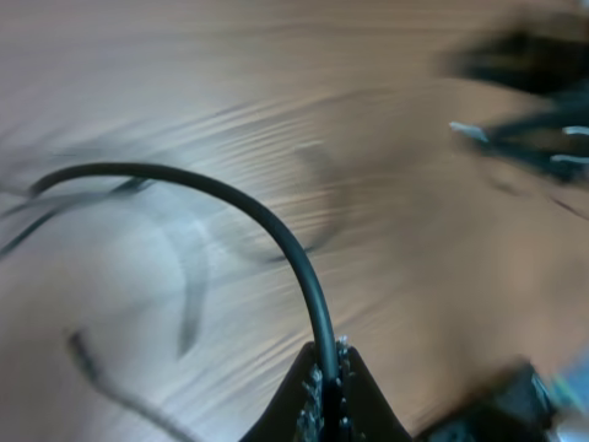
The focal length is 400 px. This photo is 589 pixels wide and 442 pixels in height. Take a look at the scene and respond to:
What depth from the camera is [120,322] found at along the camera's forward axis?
1.381 feet

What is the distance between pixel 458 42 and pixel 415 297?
0.428 m

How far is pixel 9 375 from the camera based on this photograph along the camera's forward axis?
0.385m

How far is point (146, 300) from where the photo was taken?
43.1 centimetres

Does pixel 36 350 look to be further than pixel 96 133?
No

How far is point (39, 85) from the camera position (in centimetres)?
41.6

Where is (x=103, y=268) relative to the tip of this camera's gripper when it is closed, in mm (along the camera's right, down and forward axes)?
(-199, 14, 326)

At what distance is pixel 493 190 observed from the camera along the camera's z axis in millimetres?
639

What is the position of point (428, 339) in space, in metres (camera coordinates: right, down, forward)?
(0.195, 0.172, 0.561)

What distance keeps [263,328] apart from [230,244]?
0.105 metres

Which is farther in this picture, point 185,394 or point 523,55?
point 185,394

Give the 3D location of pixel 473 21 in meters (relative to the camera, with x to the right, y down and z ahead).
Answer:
(0.309, -0.346, 0.658)

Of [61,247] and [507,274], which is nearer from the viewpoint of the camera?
[61,247]

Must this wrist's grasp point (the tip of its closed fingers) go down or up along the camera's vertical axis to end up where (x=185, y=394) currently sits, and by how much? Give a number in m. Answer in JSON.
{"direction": "down", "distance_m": 0.151}

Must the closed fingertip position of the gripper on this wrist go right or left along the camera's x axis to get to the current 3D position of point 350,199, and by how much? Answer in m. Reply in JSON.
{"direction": "right", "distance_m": 0.067}

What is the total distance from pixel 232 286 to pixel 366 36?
398 mm

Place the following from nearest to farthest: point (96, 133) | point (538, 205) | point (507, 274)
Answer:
point (96, 133) → point (507, 274) → point (538, 205)

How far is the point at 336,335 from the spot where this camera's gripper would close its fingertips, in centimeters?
43.0

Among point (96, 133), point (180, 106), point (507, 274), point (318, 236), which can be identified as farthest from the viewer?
point (507, 274)

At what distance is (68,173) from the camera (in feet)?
1.367

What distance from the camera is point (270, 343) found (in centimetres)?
47.5

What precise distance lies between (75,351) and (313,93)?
396mm

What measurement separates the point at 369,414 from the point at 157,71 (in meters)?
0.471

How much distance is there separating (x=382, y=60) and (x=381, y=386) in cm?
46.0

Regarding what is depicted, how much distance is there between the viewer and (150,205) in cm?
44.2

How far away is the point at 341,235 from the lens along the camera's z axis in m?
0.524

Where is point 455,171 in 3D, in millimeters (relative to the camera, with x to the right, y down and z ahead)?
(257, -79, 611)
